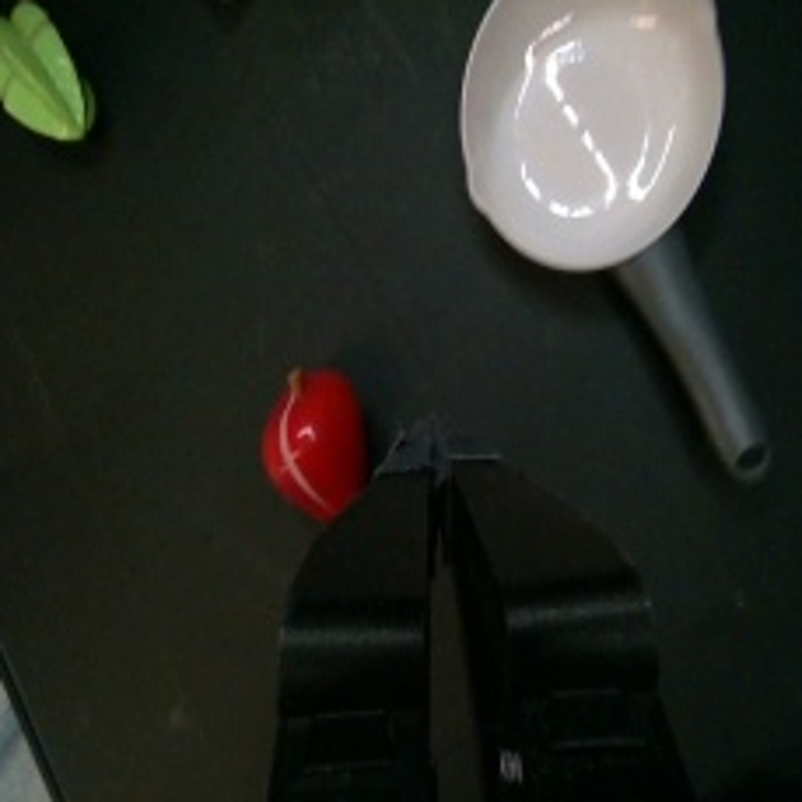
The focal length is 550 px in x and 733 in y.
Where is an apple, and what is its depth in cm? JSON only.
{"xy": [313, 436], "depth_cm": 27.0}
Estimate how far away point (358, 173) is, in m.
0.316
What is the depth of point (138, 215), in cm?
35.2
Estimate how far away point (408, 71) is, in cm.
31.1
